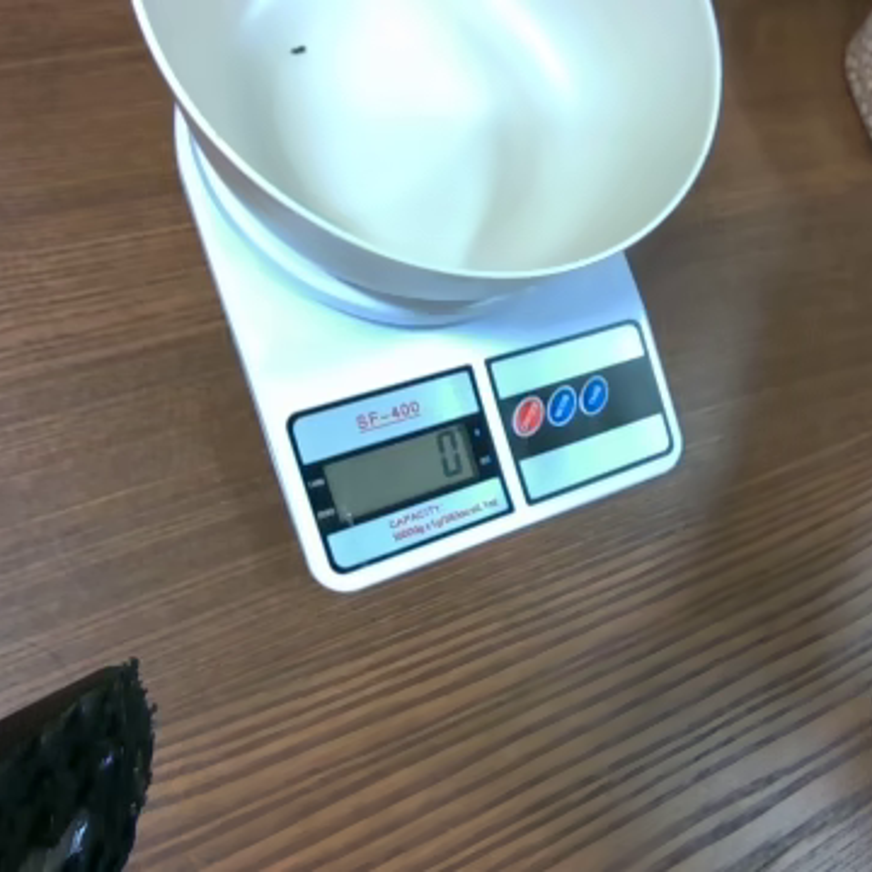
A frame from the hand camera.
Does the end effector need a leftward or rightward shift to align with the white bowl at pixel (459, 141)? left
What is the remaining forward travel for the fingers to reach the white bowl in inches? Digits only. 8.8
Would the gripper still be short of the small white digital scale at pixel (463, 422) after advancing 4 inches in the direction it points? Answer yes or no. yes
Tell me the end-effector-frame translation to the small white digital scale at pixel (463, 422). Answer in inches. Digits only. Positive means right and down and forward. -1.0, 1.8, 7.2
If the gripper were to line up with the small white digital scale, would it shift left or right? left
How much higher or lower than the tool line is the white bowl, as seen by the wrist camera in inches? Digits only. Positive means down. -1.7
